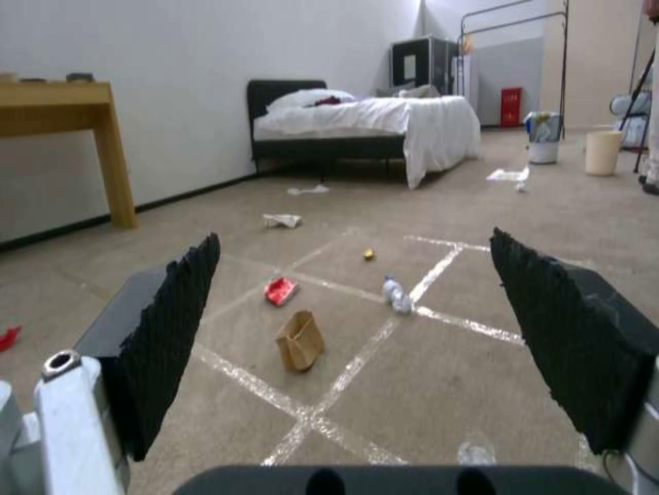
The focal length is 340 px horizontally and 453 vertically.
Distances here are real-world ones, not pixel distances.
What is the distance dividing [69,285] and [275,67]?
2976mm

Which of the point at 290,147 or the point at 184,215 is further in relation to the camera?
the point at 290,147

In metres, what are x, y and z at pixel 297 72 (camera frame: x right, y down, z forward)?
(-0.421, -1.661, 4.266)

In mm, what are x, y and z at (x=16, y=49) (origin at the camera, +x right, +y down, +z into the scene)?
(-2058, -961, 2190)

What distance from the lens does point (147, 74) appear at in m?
2.836

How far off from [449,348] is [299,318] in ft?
1.474

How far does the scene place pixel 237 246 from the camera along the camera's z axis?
189.7cm

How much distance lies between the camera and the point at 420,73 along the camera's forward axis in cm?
567.8

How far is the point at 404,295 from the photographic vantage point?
1.141 metres

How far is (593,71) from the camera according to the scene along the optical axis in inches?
200.96

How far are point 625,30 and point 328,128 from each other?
4.809 metres

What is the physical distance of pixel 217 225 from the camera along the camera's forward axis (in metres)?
2.323

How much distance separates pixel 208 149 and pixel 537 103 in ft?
18.207

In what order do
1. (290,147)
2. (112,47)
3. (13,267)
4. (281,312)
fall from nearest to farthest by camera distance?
(281,312), (13,267), (112,47), (290,147)

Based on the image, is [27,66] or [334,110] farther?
[334,110]

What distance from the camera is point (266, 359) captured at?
1003mm

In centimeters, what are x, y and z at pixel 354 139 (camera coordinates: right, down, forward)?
(21.3, -71.3, 297.4)

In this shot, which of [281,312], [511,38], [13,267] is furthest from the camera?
[511,38]

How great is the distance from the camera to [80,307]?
1414mm

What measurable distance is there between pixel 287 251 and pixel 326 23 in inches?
144.94

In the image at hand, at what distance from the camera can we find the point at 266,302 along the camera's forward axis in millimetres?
1307

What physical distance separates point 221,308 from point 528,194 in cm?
204.3

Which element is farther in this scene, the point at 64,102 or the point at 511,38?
the point at 511,38
